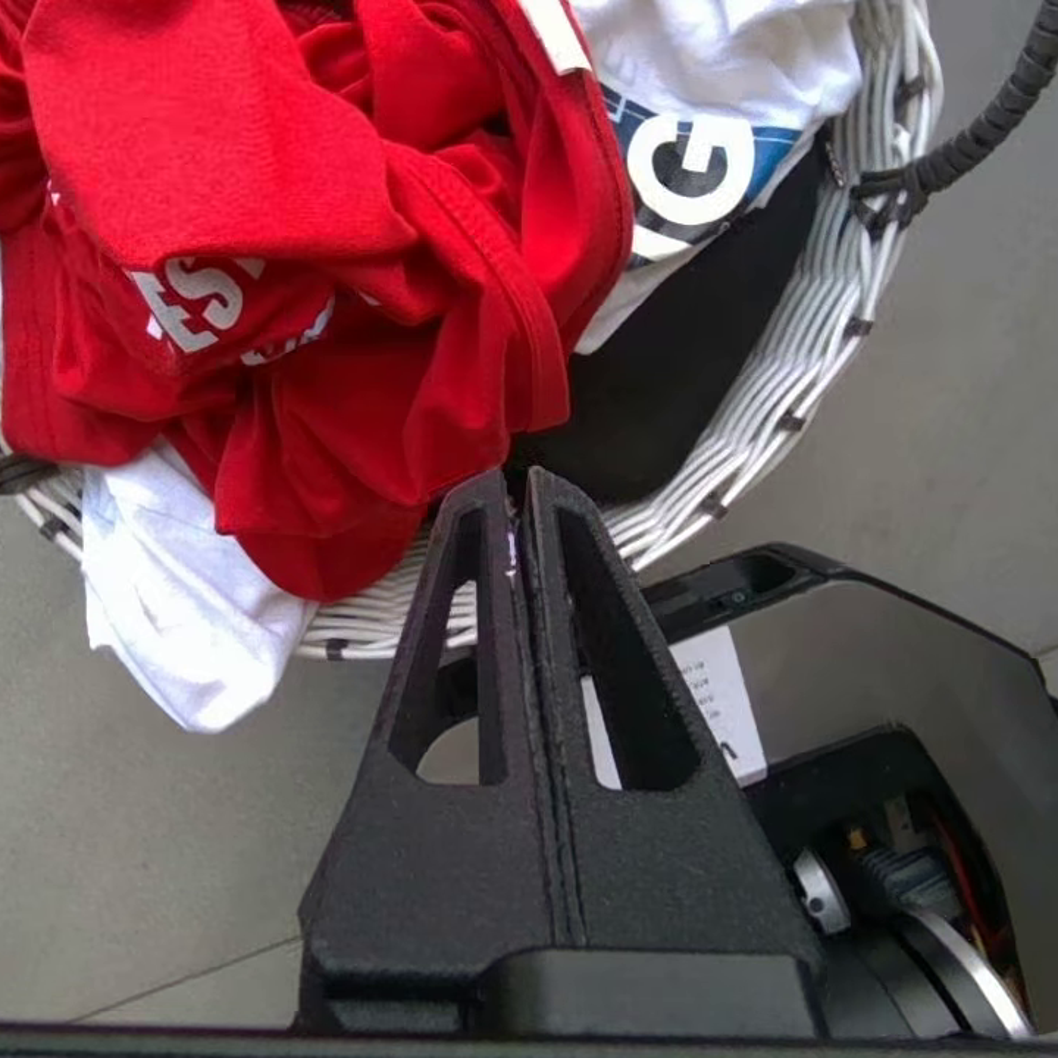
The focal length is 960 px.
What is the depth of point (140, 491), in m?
0.338
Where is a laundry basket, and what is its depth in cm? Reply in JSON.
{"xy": [888, 174], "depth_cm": 34.1}
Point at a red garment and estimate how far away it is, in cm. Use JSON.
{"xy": [306, 210], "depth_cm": 22.2}
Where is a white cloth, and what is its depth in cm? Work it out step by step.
Pixel: (202, 626)
Edge pixels: (82, 493), (268, 695)
Span in the image = sqrt((268 - 82)**2 + (695 - 493)**2) = 275 px
True span ~ 10.2 cm
Depth = focal length * true span / span in the image = 960 * 10.2 / 275 = 35.6 cm
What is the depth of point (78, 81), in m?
0.240
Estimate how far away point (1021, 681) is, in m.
0.533
